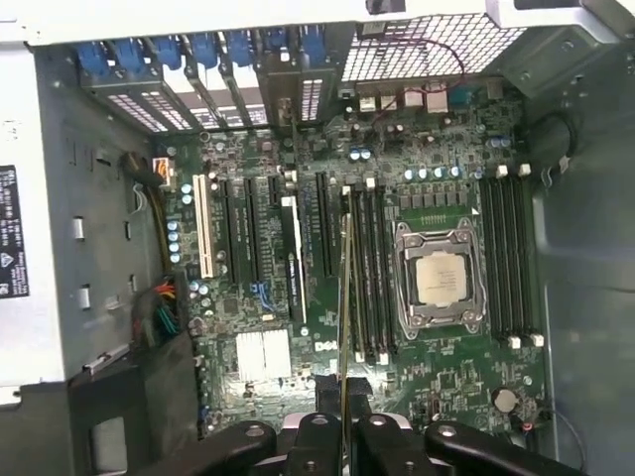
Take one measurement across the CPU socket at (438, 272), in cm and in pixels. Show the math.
True size ~ 8.2 cm
Edges: (435, 232), (443, 326)
Size in pixels = sqrt((443 - 435)**2 + (326 - 232)**2) = 94 px
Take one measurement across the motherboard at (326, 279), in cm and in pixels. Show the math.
True size ~ 29.9 cm
Edges: (190, 295), (532, 257)
Size in pixels = sqrt((532 - 190)**2 + (295 - 257)**2) = 344 px
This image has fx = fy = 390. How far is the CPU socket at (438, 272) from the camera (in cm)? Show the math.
Depth = focal length * true size / size in pixels = 390 * 8.2 / 94 = 34.0 cm
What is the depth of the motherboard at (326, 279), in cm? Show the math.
Depth = focal length * true size / size in pixels = 390 * 29.9 / 344 = 33.9 cm
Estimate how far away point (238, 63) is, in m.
0.225
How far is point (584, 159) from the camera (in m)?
0.284
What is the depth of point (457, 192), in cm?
34.2
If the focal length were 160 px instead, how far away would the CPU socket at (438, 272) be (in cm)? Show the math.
Depth = focal length * true size / size in pixels = 160 * 8.2 / 94 = 14.0 cm
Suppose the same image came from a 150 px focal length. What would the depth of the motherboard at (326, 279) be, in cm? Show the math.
Depth = focal length * true size / size in pixels = 150 * 29.9 / 344 = 13.0 cm
